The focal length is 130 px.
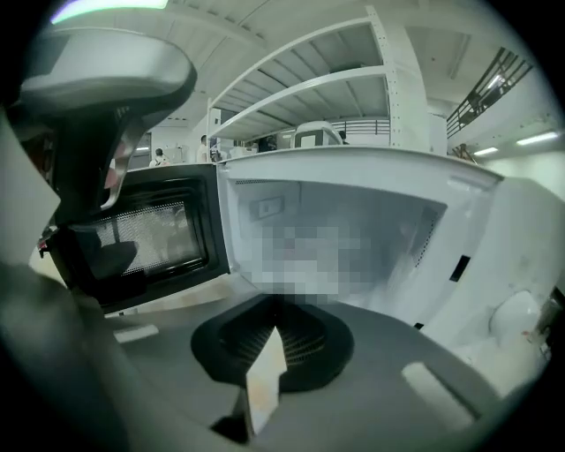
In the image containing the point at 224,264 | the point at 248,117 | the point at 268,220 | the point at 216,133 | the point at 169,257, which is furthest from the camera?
the point at 216,133

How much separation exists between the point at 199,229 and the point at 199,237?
0.049ft

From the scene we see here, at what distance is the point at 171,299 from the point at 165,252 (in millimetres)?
99

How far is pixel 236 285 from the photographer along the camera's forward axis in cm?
26.4

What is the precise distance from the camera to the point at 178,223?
0.671 ft

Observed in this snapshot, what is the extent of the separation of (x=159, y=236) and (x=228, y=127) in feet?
4.78

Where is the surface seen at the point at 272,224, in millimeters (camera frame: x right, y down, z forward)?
(-23, 2, 381)

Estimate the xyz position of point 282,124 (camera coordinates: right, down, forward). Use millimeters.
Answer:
(28, -1038, 1210)

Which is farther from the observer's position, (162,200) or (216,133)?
(216,133)

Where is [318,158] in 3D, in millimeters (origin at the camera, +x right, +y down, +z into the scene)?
(33, -57, 107)

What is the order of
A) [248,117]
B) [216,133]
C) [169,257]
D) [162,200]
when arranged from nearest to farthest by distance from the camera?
[162,200]
[169,257]
[248,117]
[216,133]

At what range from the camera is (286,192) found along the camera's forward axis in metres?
0.39

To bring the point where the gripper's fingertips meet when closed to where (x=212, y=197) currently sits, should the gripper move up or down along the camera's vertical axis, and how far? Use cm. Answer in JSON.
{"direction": "up", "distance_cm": 10.0}

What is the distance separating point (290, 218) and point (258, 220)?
0.420ft

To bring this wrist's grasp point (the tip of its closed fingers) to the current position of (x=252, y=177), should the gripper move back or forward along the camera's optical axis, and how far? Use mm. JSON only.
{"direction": "forward", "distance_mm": 65}

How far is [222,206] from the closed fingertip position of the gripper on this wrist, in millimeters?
184

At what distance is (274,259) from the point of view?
0.30 m

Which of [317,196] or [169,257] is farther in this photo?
[317,196]

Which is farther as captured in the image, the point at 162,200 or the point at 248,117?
the point at 248,117

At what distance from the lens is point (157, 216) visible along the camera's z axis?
176 mm

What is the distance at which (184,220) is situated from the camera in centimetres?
21.0

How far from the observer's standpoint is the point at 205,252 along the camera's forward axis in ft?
0.80

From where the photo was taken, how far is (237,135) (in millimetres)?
1493

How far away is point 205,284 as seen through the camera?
258 millimetres

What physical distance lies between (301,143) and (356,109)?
52.7 cm

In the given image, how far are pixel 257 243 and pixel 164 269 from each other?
21.1 centimetres

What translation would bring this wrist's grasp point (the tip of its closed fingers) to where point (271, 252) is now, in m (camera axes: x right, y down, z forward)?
(-0.015, 0.017, 0.218)
